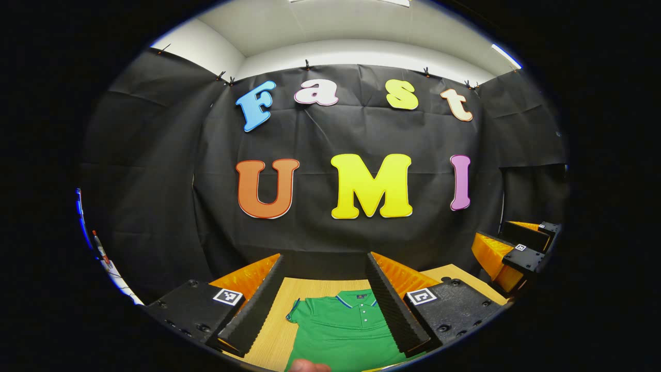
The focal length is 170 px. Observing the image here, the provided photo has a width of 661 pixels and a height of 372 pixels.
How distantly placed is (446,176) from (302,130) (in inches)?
27.78

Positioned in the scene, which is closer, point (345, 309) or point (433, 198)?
point (345, 309)

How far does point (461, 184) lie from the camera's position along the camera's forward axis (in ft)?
1.97

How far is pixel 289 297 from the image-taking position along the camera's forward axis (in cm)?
48.5

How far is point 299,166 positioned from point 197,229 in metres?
0.62

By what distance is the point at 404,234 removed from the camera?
0.64 meters

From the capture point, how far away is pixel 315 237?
0.66m

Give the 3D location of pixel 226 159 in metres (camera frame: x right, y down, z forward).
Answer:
(-0.496, -0.160, 0.681)

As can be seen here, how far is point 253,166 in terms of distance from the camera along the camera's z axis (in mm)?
688

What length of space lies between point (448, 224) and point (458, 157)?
37.6cm

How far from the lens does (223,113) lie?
2.237ft

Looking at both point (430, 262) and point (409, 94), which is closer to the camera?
point (430, 262)

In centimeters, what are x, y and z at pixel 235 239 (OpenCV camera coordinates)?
(-44.5, 27.4, 66.4)

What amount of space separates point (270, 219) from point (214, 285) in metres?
0.64

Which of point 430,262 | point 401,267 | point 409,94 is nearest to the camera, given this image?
point 401,267

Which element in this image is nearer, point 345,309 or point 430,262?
point 345,309

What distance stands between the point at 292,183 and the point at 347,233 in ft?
1.08

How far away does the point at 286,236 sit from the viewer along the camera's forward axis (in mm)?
666

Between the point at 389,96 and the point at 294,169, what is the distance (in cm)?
64.8

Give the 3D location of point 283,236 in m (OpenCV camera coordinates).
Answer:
(-0.195, 0.232, 0.666)

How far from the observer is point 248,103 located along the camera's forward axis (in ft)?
2.33

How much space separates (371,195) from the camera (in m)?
0.66

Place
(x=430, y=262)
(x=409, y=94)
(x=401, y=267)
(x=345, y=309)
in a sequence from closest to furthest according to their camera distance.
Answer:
1. (x=401, y=267)
2. (x=345, y=309)
3. (x=430, y=262)
4. (x=409, y=94)
